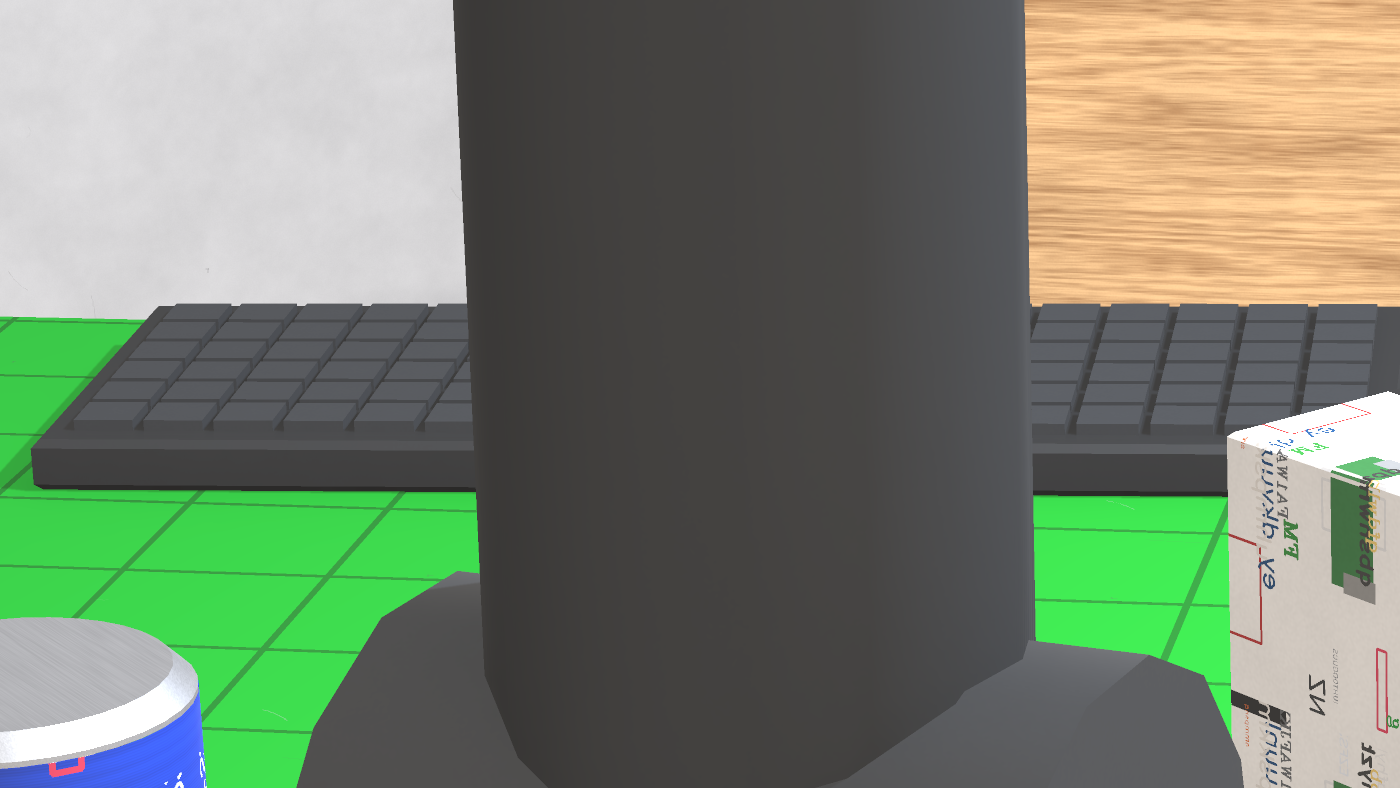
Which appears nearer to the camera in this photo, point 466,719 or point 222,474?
point 466,719

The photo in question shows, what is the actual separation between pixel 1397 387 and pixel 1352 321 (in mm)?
54

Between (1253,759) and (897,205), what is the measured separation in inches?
12.11

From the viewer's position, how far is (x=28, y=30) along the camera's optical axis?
151.19 inches

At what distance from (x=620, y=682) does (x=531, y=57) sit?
0.07 meters

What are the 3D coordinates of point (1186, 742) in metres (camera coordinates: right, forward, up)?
(0.059, 0.654, -0.043)

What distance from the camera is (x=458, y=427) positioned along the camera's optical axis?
140.2 centimetres

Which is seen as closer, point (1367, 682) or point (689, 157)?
point (689, 157)

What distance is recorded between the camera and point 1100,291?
7.182 ft

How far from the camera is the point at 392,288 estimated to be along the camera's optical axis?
4044 millimetres

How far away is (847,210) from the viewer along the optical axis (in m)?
0.61

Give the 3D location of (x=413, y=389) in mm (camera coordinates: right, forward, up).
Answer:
(-77, 1431, 1)

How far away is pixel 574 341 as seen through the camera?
2.019 ft

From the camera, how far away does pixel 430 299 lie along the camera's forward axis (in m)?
4.06

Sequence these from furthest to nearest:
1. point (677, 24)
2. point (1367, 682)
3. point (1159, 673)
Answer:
point (1367, 682) > point (1159, 673) > point (677, 24)

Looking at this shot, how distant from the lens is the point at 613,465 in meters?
0.62

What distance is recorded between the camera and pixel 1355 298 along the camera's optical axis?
85.17 inches

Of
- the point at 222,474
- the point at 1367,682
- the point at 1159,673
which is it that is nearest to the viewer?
the point at 1159,673

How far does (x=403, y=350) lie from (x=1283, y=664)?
62.1cm

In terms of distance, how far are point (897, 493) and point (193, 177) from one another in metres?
3.35

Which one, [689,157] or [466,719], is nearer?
[689,157]

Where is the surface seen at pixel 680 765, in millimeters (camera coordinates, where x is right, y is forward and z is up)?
(-2, 624, -43)

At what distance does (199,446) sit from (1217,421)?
26.6 cm
